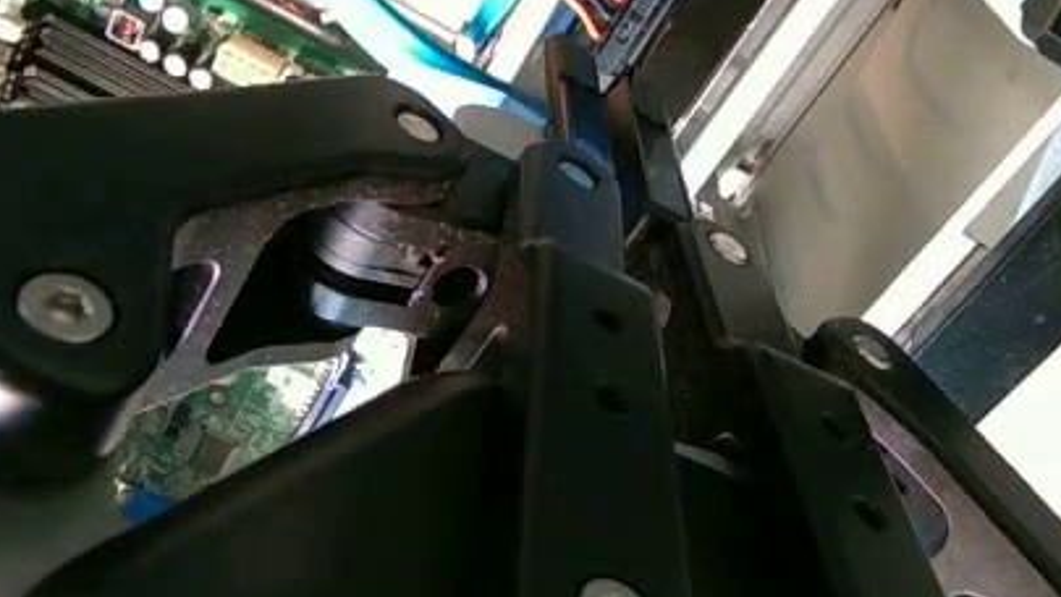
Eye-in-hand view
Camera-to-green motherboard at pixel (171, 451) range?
The distance from the camera to the green motherboard at pixel (171, 451) is 43 centimetres.
